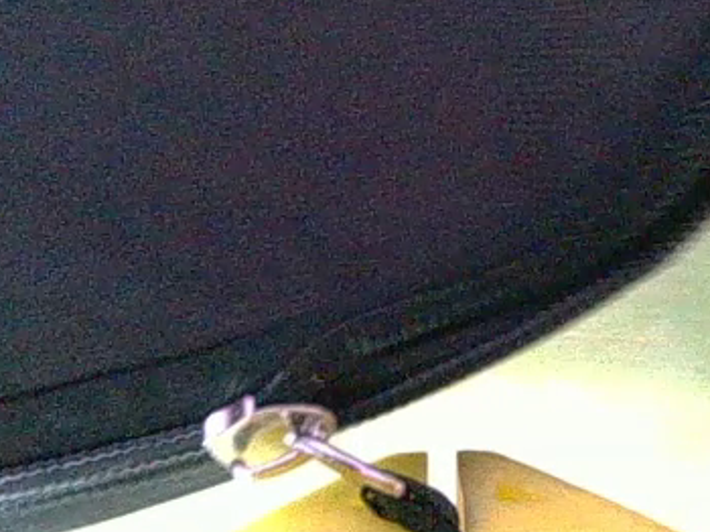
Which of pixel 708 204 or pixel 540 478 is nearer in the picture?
pixel 540 478

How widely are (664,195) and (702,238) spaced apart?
0.054ft

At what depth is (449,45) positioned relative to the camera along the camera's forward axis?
0.151m

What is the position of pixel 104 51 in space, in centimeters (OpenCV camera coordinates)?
(-5.2, -4.5, 16.6)

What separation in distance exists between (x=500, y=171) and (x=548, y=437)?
54mm

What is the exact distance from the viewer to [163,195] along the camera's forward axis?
16.5 cm

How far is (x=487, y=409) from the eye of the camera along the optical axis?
161 millimetres

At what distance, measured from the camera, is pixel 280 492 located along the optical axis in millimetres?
174

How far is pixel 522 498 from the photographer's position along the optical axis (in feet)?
0.265

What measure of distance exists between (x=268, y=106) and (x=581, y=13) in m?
0.065

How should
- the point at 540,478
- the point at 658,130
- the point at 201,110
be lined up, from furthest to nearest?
the point at 201,110 → the point at 658,130 → the point at 540,478

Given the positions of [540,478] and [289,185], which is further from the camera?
[289,185]

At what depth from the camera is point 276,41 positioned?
0.158 m

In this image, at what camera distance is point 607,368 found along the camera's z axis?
0.154m

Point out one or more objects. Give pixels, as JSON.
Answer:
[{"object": "metal slider", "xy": [264, 435]}]

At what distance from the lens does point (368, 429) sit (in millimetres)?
169

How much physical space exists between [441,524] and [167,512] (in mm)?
119

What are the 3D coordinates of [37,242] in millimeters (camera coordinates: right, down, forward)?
(-66, -5, 172)
